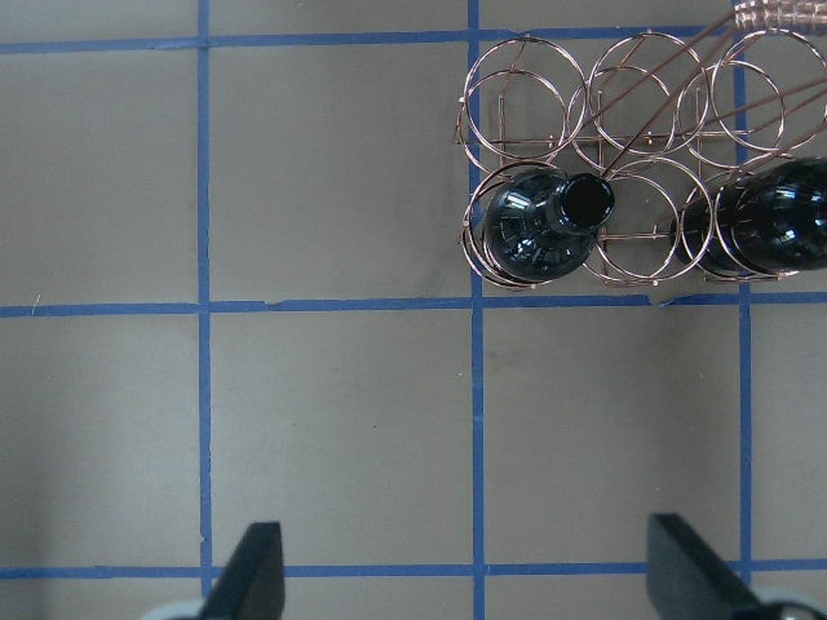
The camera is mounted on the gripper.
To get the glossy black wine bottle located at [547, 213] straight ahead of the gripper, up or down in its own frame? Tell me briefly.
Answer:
The gripper should go up.
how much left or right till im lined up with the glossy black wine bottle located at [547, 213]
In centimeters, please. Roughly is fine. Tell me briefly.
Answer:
Close to 5 cm to the right.
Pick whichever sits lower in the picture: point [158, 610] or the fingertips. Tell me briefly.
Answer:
Point [158, 610] is lower in the picture.
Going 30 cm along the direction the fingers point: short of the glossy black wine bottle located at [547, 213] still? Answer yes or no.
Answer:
No.
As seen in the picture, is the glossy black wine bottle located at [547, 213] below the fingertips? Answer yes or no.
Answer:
No.
